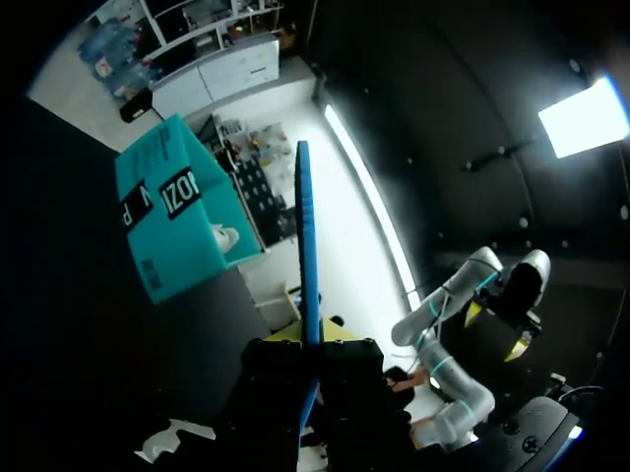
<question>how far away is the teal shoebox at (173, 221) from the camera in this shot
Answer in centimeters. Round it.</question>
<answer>Approx. 25 cm</answer>
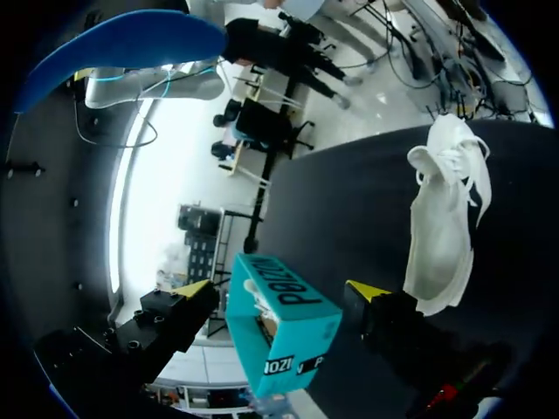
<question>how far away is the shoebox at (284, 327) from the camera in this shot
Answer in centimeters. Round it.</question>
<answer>Approx. 28 cm</answer>
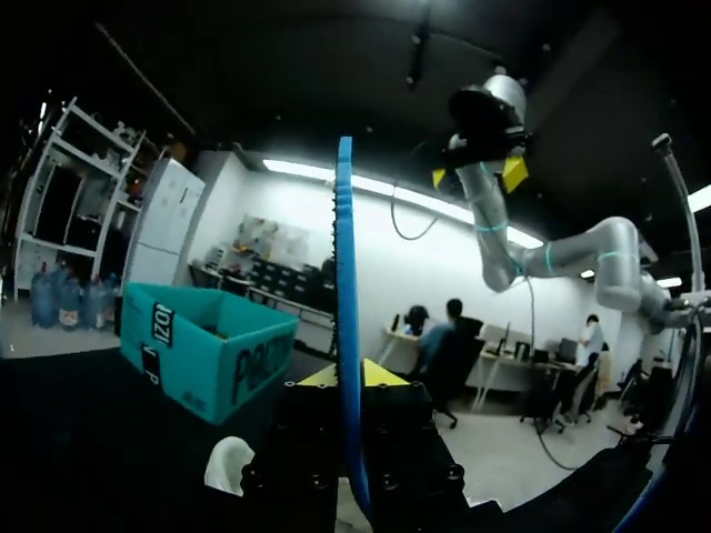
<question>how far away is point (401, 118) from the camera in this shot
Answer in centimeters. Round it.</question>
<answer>Approx. 244 cm</answer>
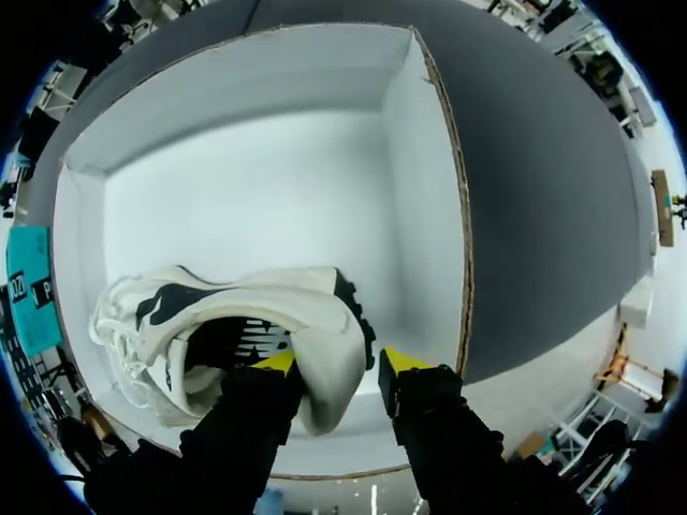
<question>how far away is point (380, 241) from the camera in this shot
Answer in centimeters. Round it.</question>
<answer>Approx. 19 cm</answer>
